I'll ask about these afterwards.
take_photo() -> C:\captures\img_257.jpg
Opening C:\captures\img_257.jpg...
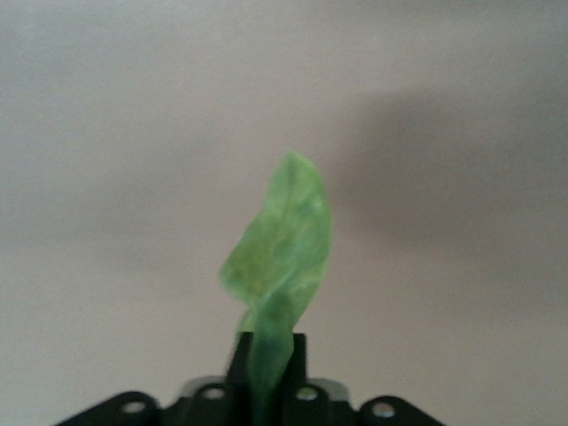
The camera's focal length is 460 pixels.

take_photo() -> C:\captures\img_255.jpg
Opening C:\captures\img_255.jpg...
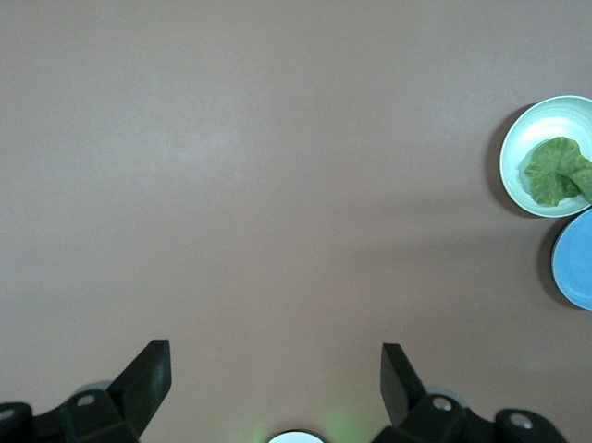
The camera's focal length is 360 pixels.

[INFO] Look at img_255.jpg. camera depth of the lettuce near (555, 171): 59 cm
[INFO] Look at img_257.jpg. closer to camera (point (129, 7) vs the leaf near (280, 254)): the leaf near (280, 254)
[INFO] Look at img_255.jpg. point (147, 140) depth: 61 cm
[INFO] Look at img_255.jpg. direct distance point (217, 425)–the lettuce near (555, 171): 77 cm
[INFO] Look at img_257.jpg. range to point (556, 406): 33 cm
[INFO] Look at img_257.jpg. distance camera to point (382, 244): 27 cm
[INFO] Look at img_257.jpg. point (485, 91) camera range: 22 cm
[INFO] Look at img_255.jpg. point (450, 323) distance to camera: 65 cm
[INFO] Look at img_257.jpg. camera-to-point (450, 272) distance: 28 cm
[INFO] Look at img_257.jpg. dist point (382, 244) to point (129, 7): 18 cm
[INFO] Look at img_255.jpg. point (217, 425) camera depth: 69 cm
